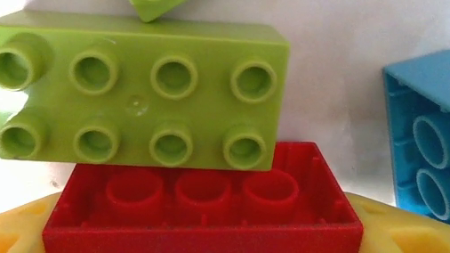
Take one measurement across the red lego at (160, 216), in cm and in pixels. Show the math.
Actual span ≈ 6.3 cm
Opposite edges: (51, 216), (356, 216)
Span in the image = 356 − 51 = 305 px
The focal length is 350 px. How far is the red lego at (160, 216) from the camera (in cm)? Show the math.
Distance = focal length × actual span / span in the image = 350 × 6.3 / 305 = 7.2 cm
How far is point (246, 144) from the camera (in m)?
0.08
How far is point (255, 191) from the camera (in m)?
0.09
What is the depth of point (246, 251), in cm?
6.9
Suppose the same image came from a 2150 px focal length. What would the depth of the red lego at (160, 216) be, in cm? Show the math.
Distance = focal length × actual span / span in the image = 2150 × 6.3 / 305 = 44.4 cm
